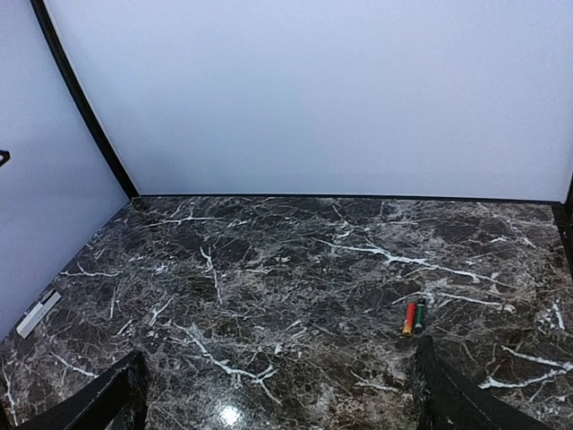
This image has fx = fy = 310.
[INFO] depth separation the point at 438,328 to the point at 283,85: 20 centimeters
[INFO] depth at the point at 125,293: 55 centimeters
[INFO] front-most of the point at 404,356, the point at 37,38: the point at 404,356
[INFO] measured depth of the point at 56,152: 74 centimeters
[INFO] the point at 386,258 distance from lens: 43 centimeters
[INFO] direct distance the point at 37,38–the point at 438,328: 117 centimeters
